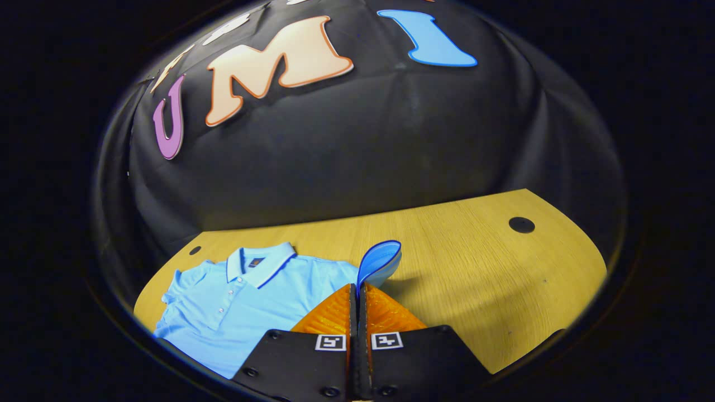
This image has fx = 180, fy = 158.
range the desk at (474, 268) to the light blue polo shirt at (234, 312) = 372mm.
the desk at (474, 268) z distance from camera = 199mm.
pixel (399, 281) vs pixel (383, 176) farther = Pixel (383, 176).
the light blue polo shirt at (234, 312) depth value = 182mm.
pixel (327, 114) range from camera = 305mm.
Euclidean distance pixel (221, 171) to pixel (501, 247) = 645mm.
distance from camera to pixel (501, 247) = 214mm.
